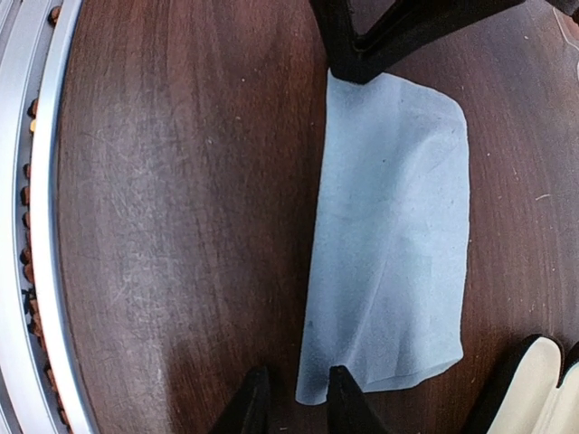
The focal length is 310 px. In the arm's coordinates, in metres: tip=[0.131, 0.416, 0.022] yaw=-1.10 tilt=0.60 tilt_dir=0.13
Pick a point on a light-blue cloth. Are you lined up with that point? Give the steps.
Light-blue cloth: pixel (389, 271)
Going straight down, the gripper lands at: (292, 369)
Gap right in the image ≈ 0.039 m
Gap up in the image ≈ 0.035 m
Image right, in the arm's axes = (cos(yaw), sin(yaw)) = (cos(-1.10), sin(-1.10)) = (0.454, -0.891)
Image up, in the arm's axes = (-sin(yaw), cos(yaw)) = (0.891, 0.454)
Move = gap right × image right + gap up × image up = 0.039 × (0.454, -0.891) + 0.035 × (0.891, 0.454) = (0.049, -0.019) m
Target = tip + move = (0.131, 0.416) + (0.049, -0.019) = (0.180, 0.397) m
Length of the move = √(0.049² + (-0.019)²) = 0.053 m
Lined up (within 0.02 m)? 0.053 ≥ 0.02, so no
